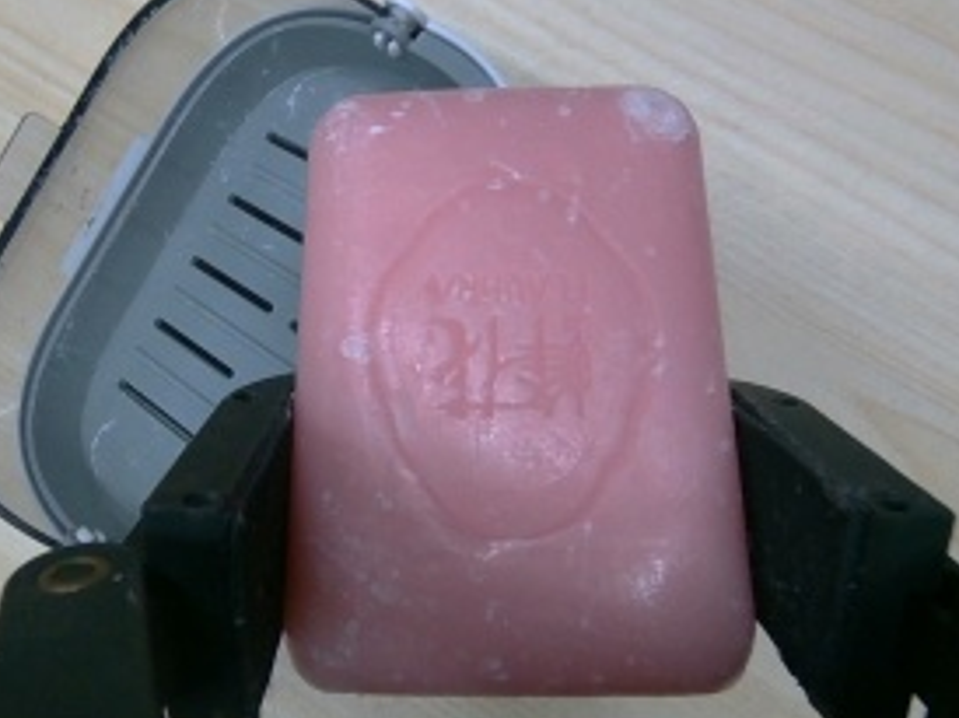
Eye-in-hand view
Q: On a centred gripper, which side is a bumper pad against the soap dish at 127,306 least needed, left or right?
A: right
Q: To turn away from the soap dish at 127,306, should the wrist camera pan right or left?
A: right
